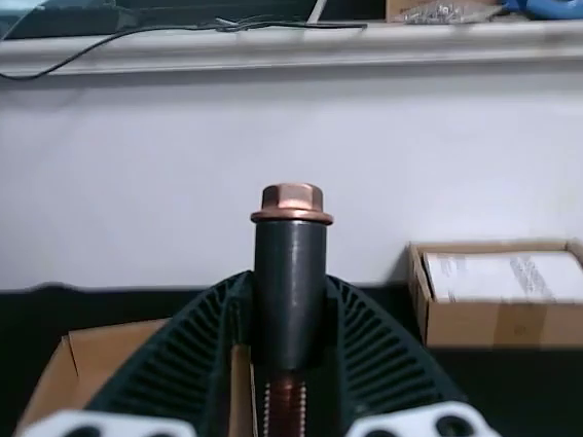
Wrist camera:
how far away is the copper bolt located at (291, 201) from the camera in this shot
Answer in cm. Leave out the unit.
12.0
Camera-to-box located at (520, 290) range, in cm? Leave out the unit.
45.3
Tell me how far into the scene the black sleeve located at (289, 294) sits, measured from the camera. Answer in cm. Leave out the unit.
11.6
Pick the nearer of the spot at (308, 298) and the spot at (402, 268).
spot at (308, 298)
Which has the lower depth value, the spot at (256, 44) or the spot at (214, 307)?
spot at (214, 307)
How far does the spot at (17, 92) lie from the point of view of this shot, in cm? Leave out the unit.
43.8
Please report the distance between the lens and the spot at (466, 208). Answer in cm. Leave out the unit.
48.5
